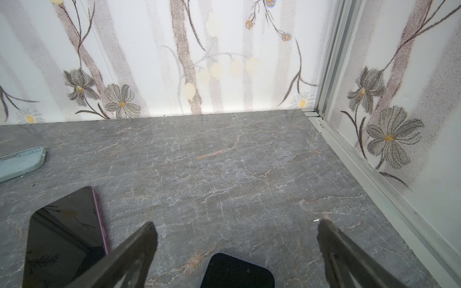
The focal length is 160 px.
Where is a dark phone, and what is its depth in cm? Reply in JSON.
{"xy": [229, 272], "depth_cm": 16.6}
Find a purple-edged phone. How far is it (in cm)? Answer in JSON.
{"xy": [66, 237], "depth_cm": 20.0}
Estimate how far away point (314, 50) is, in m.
0.45
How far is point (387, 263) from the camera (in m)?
0.18
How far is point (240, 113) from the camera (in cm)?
46.3
